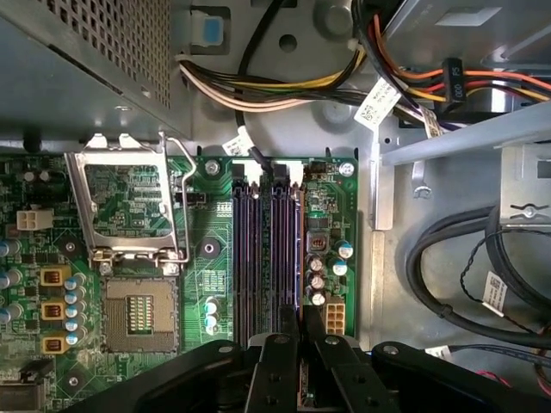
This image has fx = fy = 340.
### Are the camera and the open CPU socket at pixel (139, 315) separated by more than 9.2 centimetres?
Yes

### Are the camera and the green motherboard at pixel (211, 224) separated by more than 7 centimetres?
Yes

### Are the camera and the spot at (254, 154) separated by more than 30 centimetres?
No

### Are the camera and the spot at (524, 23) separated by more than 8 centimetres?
Yes

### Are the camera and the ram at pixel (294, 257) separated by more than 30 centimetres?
No

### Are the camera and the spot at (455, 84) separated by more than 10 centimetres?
Yes

